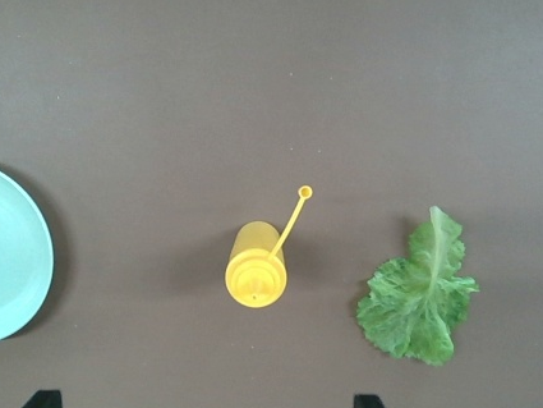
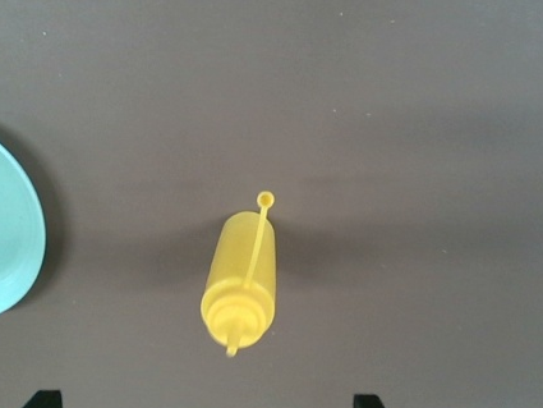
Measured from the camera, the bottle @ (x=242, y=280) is 31 cm away.
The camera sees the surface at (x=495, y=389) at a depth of 50 cm.
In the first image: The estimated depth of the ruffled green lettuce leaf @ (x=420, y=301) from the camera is 51 cm.
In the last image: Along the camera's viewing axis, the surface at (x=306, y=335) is 48 cm out.
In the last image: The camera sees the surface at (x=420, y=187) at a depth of 43 cm.
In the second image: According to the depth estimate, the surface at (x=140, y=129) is 42 cm from the camera.
